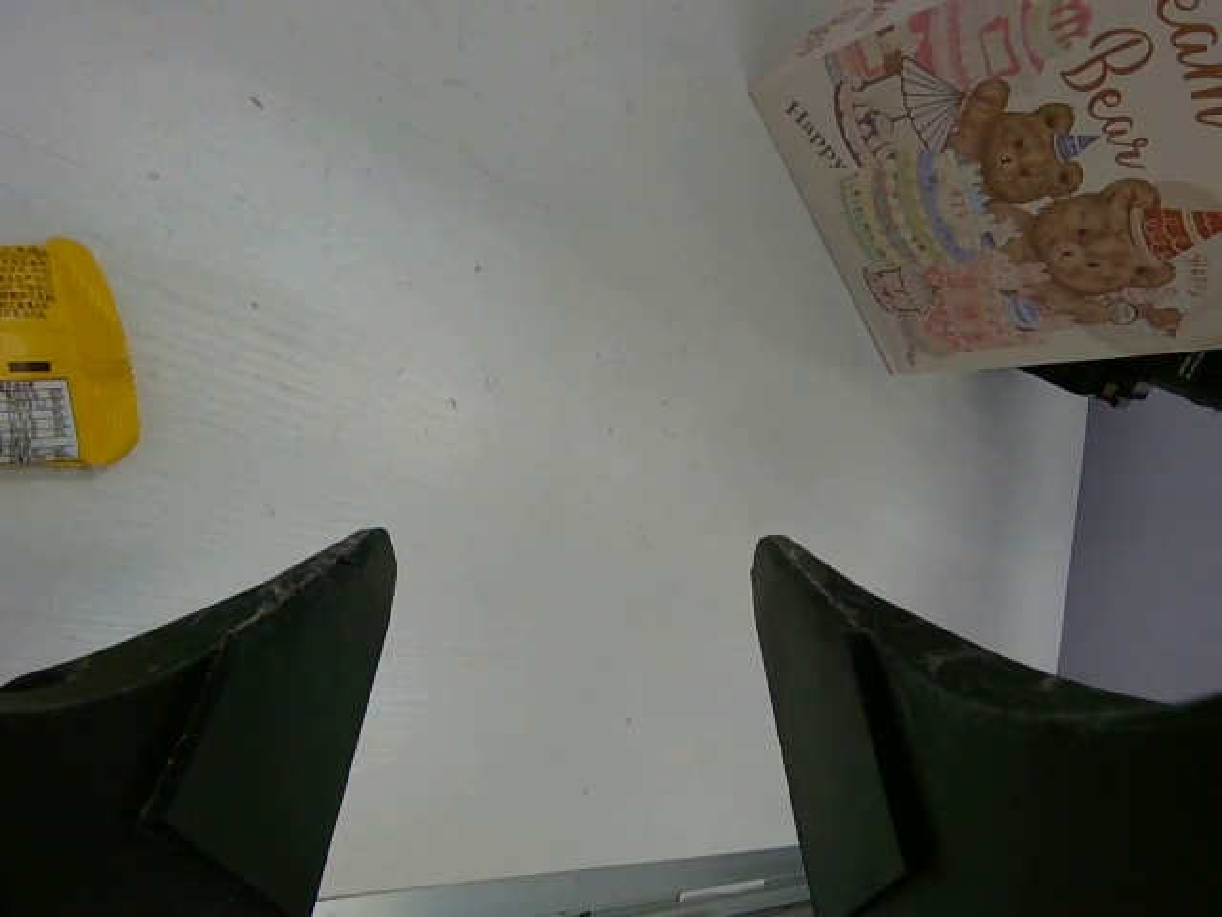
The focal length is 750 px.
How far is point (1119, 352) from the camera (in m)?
0.39
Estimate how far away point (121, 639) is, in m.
0.23
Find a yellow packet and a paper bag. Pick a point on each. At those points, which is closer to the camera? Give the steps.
Yellow packet: pixel (58, 354), depth ~ 20.6 cm
Paper bag: pixel (1012, 172), depth ~ 34.9 cm
Depths: 20.6 < 34.9
Closer to the camera: yellow packet
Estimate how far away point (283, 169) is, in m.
0.25
